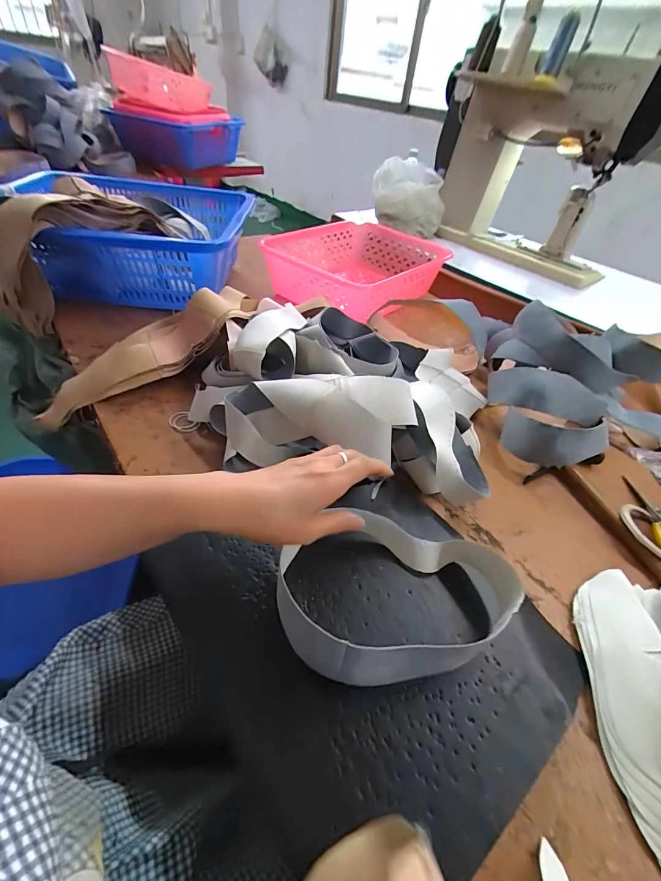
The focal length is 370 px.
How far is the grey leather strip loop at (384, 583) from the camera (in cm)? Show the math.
Edges: (275, 594), (524, 594)
Real size ~ 24.7 cm
Size in the image = 524 - 275 = 249 px
Distance = focal length * real size / size in the image = 370 * 24.7 / 249 = 36.7 cm
